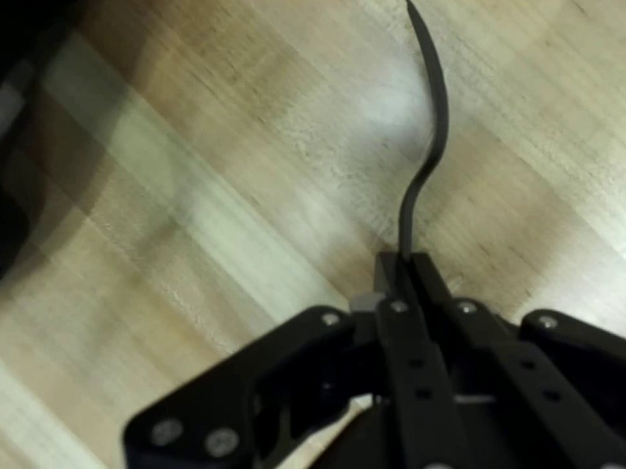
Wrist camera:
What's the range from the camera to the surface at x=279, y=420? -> 100 mm
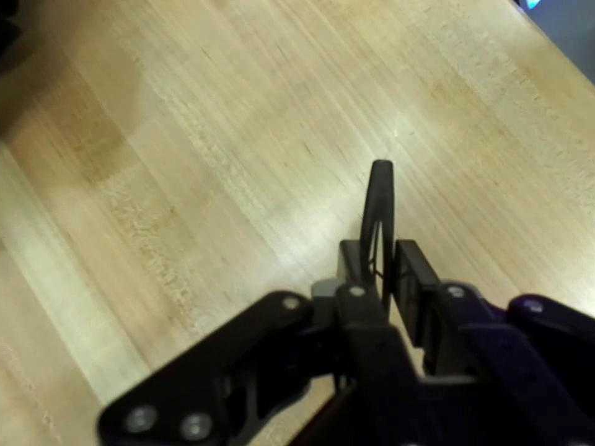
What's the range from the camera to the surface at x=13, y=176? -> 235 mm
